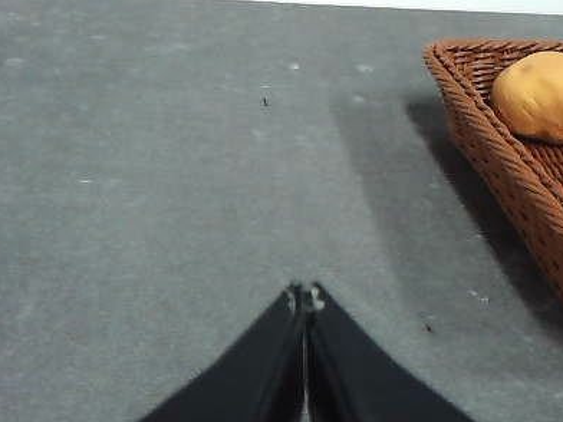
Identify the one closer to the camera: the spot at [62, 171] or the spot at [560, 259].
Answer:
the spot at [560, 259]
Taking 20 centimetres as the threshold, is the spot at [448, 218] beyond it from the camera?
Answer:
yep
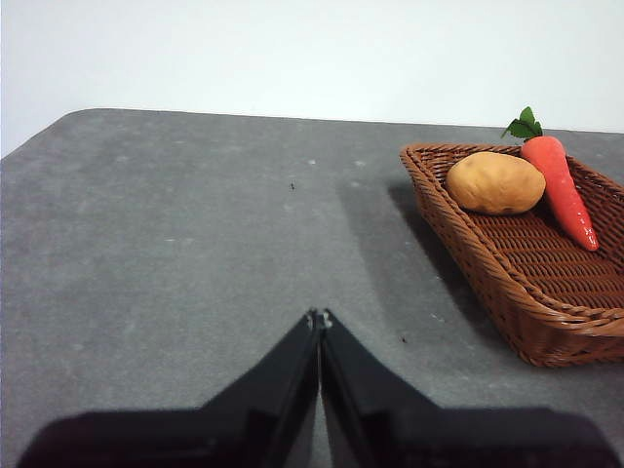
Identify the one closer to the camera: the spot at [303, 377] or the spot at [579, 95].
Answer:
the spot at [303, 377]
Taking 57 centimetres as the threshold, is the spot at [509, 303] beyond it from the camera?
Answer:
nope
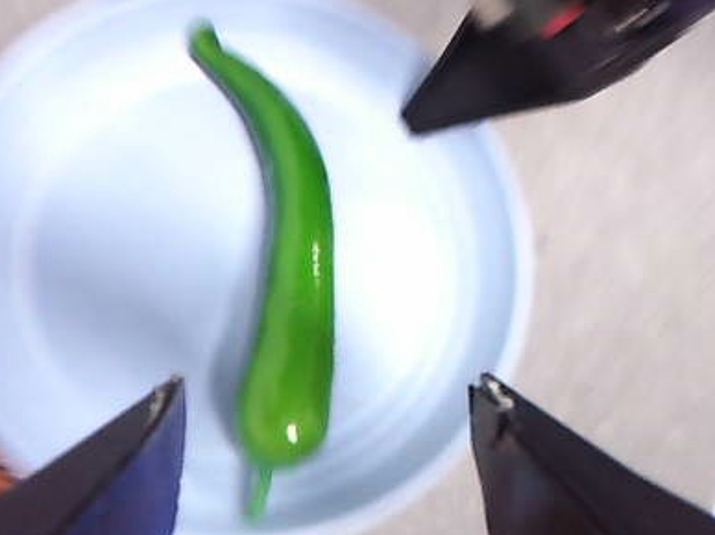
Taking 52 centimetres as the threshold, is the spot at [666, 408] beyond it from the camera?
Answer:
nope
